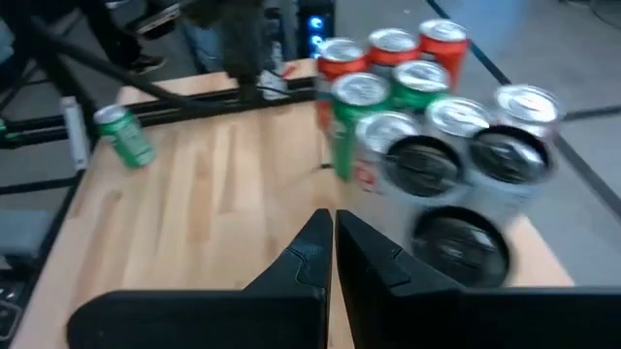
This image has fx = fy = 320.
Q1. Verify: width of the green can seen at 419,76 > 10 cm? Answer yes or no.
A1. no

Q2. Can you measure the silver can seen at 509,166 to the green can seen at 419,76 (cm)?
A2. 15.6 cm

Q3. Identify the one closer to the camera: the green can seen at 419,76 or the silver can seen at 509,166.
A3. the silver can

